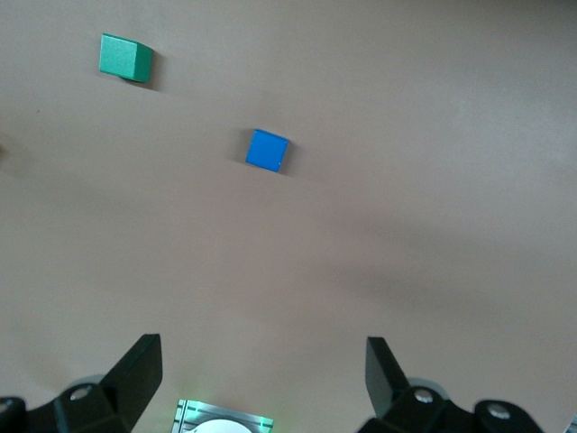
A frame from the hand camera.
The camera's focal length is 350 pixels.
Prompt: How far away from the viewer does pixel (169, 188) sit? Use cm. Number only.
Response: 57.2

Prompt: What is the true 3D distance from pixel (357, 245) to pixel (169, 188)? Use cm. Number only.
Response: 33.0

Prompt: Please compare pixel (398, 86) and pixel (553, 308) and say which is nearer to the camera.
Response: pixel (398, 86)

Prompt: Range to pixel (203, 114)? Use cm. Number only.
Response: 53.8

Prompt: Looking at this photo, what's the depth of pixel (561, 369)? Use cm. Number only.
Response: 66.9

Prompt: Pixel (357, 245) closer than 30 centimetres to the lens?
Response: No

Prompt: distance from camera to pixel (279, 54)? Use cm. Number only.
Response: 51.3

